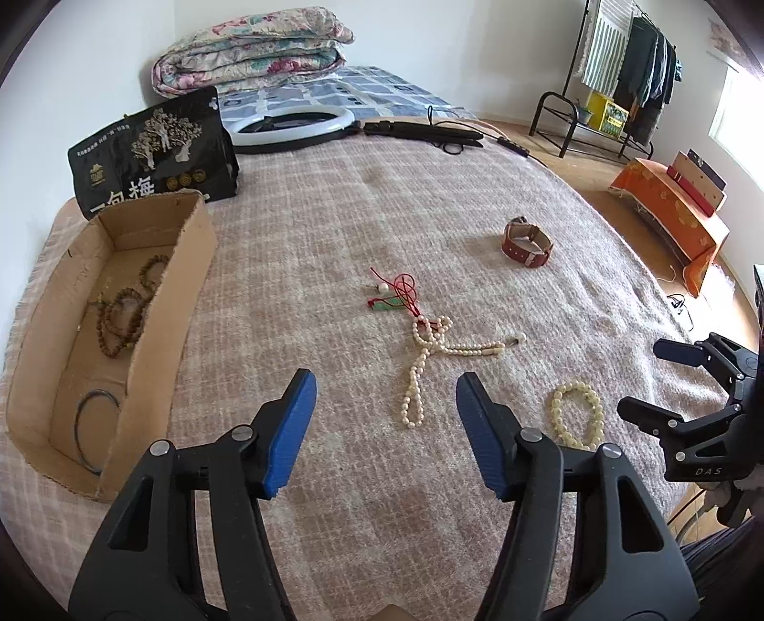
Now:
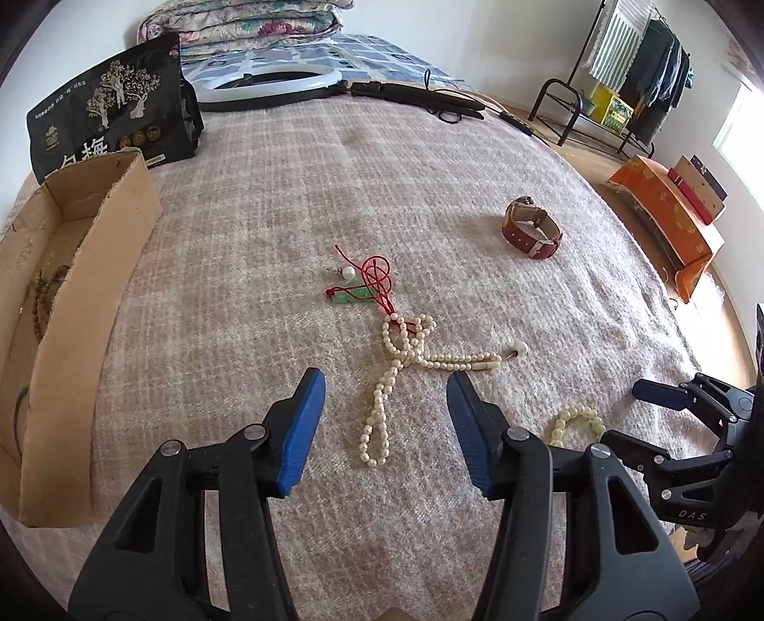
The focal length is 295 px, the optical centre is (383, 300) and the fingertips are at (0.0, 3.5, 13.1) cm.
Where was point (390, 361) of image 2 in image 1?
[420, 349]
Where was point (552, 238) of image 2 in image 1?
[544, 249]
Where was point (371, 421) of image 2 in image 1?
[408, 393]
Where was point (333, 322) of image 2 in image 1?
[374, 324]
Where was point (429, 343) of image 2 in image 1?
[448, 337]
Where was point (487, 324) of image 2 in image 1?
[492, 320]
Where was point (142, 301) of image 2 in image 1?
[211, 316]
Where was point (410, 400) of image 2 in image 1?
[437, 378]
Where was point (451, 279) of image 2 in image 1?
[462, 288]
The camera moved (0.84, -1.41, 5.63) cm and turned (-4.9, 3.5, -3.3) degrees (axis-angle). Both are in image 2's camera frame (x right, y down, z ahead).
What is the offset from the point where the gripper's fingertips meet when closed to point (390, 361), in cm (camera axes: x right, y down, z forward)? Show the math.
Match in image 1: (420, 349)
Lens distortion: small
Without the rotation = (420, 349) rotated by (4.9, -3.5, 3.3) degrees = (399, 325)
Parallax in y = 325 - 361 = -36 px
Pixels from centre = 325 - 300 = 25 px
Depth = (focal length * move down - pixels from centre * move ahead) / parallax = (295 * (-1.41) - 25 * 5.63) / (-36) = (-415.95 - 140.75) / (-36) = -556.7 / (-36) = 15.5 cm
Right of the camera = (x - centre x) * depth / focal length = (390 - 383) * 15.5 / 295 = 0.4 cm
Down from the camera = (y - centre y) * depth / focal length = (361 - 300) * 15.5 / 295 = 3.2 cm
Offset = (right, down, depth) - fingertips = (0.4, 3.2, 15.5) - (0.0, 3.5, 13.1) = (0.4, -0.3, 2.4) cm
Between the fingers? no
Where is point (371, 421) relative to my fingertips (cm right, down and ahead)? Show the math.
Match in image 1: (408, 393)
Lens distortion: small
Without the rotation = (408, 393) rotated by (4.9, -3.5, 3.3) degrees = (385, 366)
Parallax in y = 366 - 421 = -55 px
Pixels from centre = 366 - 300 = 66 px
Depth = (focal length * move down - pixels from centre * move ahead) / parallax = (295 * (-1.41) - 66 * 5.63) / (-55) = (-415.95 - 371.58) / (-55) = -787.53 / (-55) = 14.3 cm
Right of the camera ≈ -0.6 cm
Down from the camera ≈ 6.2 cm
Offset = (right, down, depth) - fingertips = (-0.6, 6.2, 14.3) - (0.0, 3.5, 13.1) = (-0.6, 2.7, 1.2) cm
Between the fingers? no
